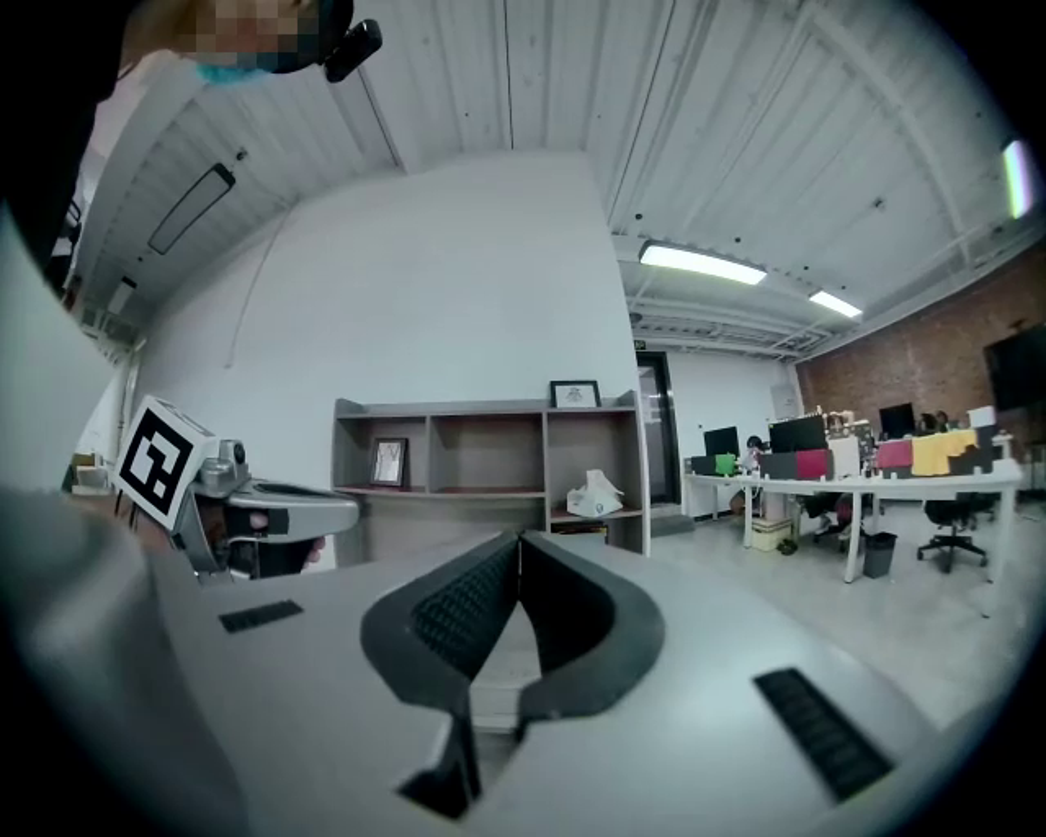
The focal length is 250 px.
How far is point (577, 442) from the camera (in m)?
0.742
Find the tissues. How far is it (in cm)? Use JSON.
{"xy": [595, 492], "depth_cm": 58.4}
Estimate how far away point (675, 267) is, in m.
1.497
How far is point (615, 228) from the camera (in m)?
1.660
